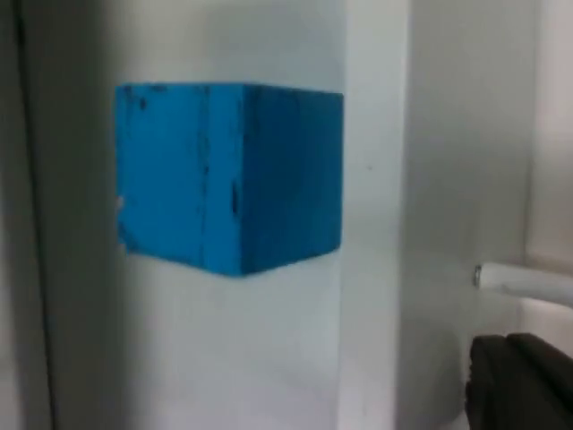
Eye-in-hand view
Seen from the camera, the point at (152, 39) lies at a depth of 219 mm.
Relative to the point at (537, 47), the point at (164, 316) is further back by 95 mm.
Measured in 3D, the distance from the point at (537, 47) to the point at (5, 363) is 195 mm.
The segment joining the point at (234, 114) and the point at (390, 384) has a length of 69 mm.
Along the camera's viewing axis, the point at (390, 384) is 98 mm out.
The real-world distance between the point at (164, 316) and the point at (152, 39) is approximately 114 mm.
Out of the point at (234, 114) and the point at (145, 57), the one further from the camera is the point at (145, 57).
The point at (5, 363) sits 195 mm from the camera.
